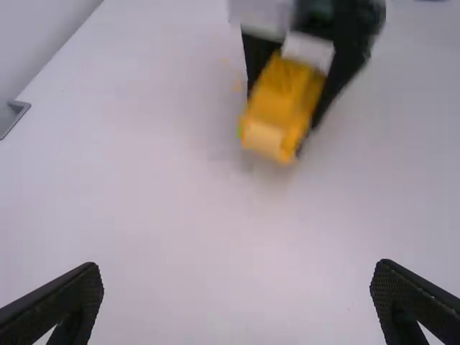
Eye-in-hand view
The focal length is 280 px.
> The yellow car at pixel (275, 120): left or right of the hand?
right
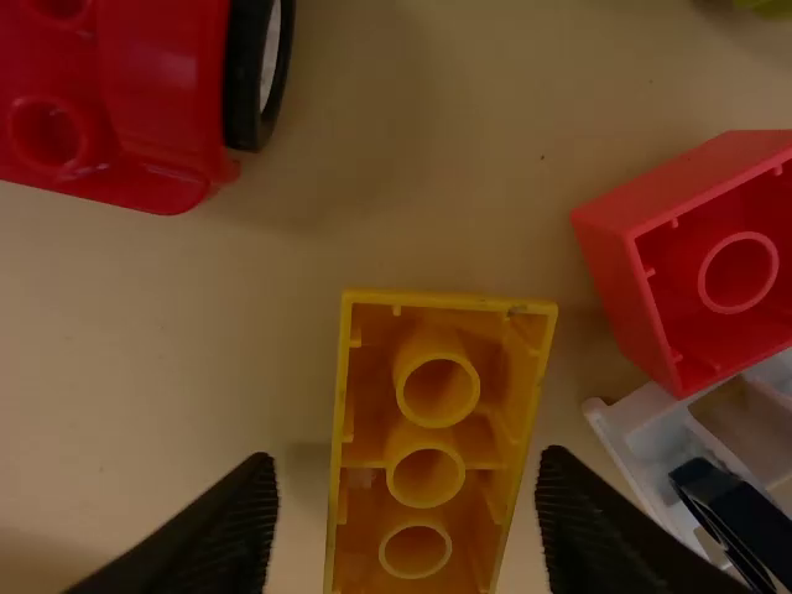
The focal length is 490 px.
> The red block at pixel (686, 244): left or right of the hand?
right
